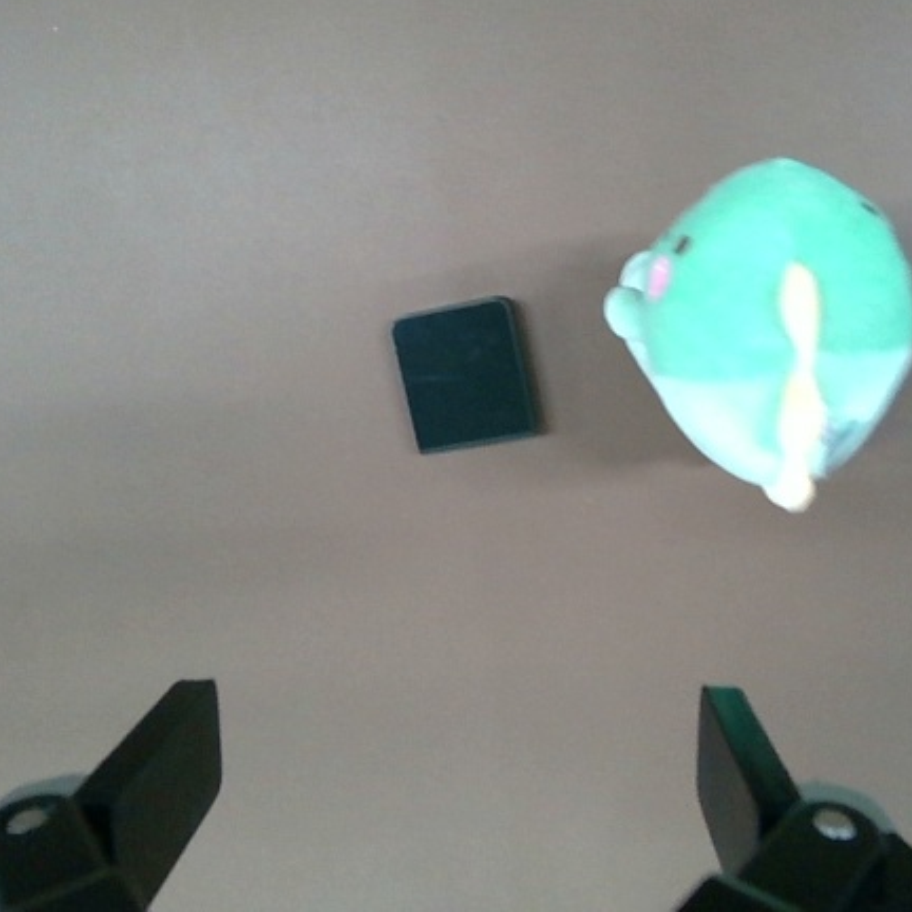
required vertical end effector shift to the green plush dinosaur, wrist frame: 7.8 cm up
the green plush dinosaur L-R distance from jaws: 9.8 cm right
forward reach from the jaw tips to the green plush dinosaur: 13.1 cm
